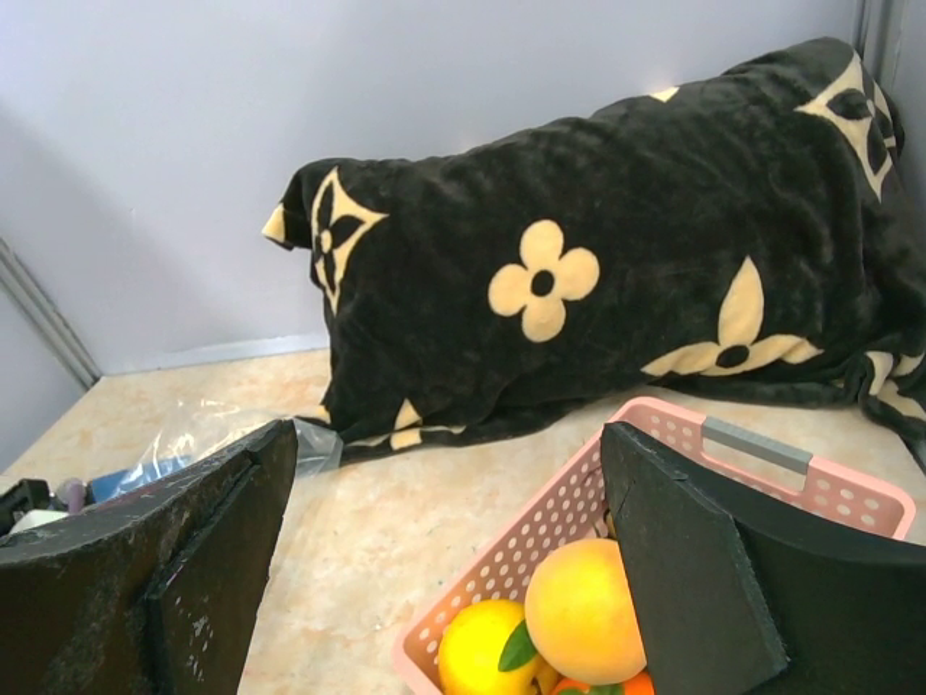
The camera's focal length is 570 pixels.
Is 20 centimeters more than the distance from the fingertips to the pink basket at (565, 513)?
No.
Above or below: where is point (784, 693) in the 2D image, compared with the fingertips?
Below.
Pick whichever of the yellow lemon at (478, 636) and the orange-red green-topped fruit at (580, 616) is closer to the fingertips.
The orange-red green-topped fruit.
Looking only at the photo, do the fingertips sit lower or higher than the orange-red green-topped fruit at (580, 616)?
Higher.
